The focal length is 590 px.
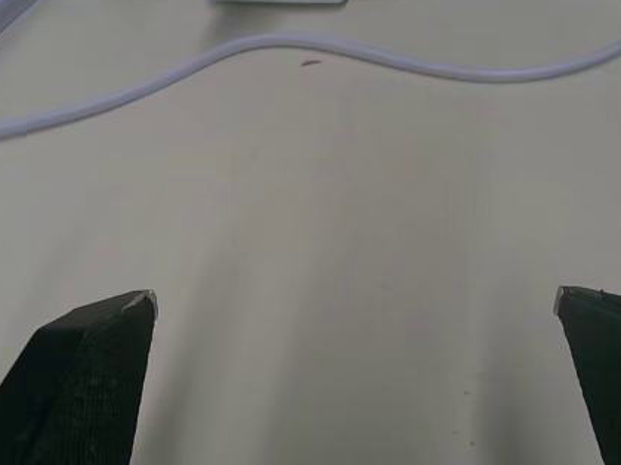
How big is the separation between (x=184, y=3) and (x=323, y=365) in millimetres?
173

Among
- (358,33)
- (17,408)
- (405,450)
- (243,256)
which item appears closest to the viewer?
(17,408)

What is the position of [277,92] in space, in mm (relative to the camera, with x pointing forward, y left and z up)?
(212, 12, 50)

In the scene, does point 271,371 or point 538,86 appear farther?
point 538,86

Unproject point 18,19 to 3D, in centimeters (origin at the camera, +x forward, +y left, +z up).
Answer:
(26.0, 13.0, 9.5)

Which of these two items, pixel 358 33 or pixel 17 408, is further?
pixel 358 33

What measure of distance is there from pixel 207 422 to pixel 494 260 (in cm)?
8.9

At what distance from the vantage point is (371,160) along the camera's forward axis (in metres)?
0.19

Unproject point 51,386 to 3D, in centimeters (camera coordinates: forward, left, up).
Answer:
(6.6, 3.0, -1.8)

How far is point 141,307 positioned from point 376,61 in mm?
149

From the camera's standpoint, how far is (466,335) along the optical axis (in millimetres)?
151

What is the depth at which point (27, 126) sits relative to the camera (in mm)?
216

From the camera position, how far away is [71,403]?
6.8cm

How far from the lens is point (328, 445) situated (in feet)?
0.46

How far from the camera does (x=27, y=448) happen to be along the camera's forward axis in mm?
59

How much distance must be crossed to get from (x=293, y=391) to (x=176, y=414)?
3.1 cm

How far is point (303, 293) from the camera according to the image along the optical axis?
165 millimetres

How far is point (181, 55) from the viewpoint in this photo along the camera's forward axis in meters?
0.23

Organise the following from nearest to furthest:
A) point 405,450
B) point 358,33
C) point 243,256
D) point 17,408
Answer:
point 17,408, point 405,450, point 243,256, point 358,33

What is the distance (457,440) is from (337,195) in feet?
0.27

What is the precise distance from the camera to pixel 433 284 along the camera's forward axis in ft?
0.53

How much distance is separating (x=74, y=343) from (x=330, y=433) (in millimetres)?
85

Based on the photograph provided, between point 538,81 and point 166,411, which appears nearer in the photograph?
point 166,411
